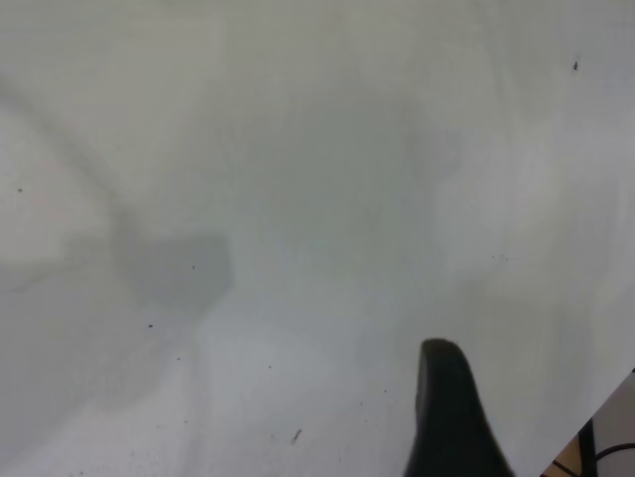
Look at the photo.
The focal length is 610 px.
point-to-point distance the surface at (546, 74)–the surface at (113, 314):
25.5 centimetres.
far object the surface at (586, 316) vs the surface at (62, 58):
The surface at (586, 316).
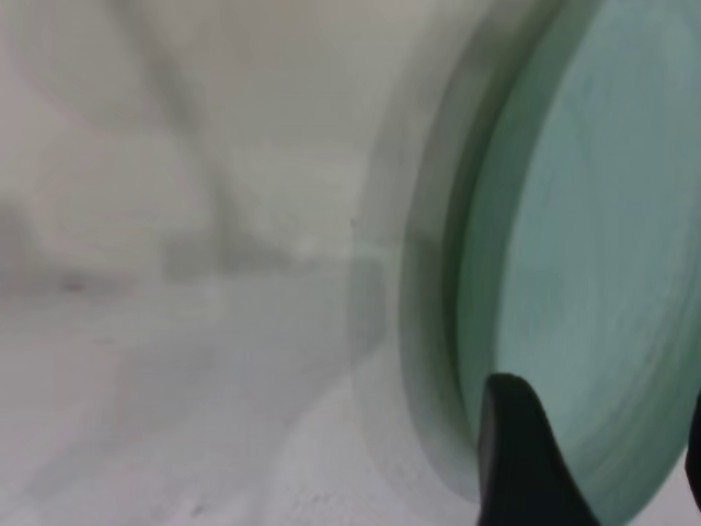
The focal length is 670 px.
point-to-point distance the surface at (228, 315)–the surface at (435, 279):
6.5 centimetres.
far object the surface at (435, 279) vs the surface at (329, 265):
The surface at (435, 279).
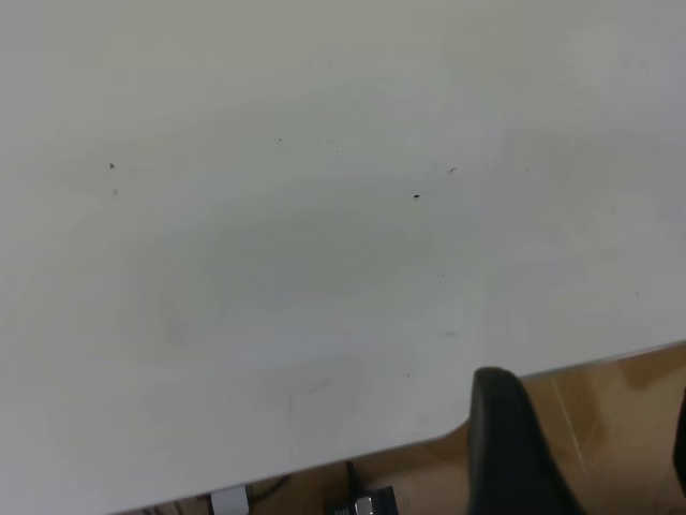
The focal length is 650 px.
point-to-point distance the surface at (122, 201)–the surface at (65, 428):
15.1 centimetres.
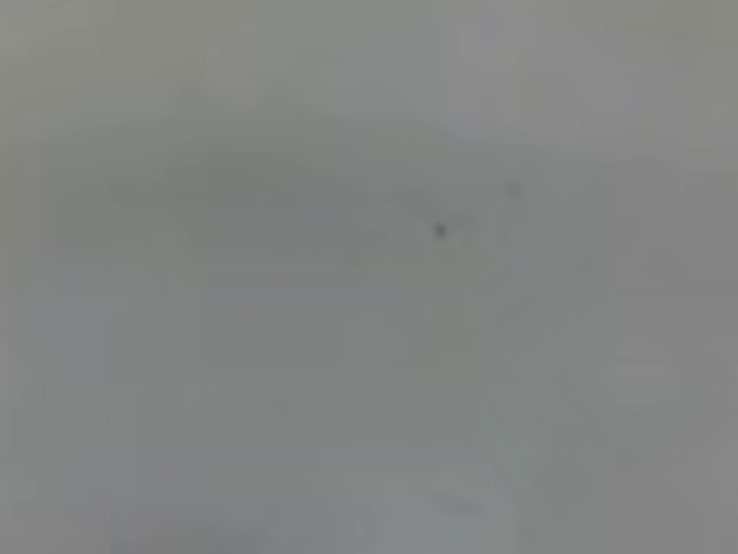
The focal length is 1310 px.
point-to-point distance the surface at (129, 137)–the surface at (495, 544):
19.0 centimetres.
